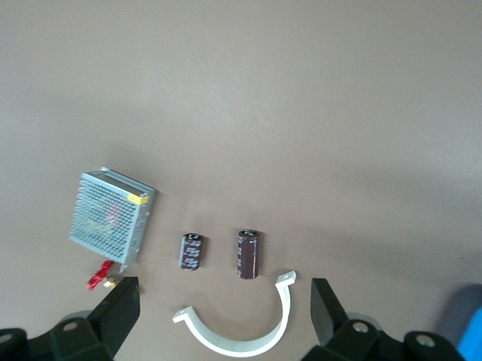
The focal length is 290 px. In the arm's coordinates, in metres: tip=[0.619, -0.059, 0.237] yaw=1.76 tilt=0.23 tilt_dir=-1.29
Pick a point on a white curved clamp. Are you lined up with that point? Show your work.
White curved clamp: at (242, 348)
Where the gripper would land: (277, 209)
Error right in the image ≈ -0.052 m
Error up in the image ≈ -0.209 m
Image right, in the arm's axes = (cos(yaw), sin(yaw)) = (cos(1.76), sin(1.76)) = (-0.188, 0.982)
Image up, in the arm's axes = (-sin(yaw), cos(yaw)) = (-0.982, -0.188)
Move = error right × image right + error up × image up = -0.052 × (-0.188, 0.982) + (-0.209) × (-0.982, -0.188) = (0.215, -0.012) m
Target = tip + move = (0.619, -0.059) + (0.215, -0.012) = (0.834, -0.071) m
Distance to move = √(0.215² + (-0.012)²) = 0.215 m
Lined up (within 0.02 m)? 0.215 ≥ 0.02, so no
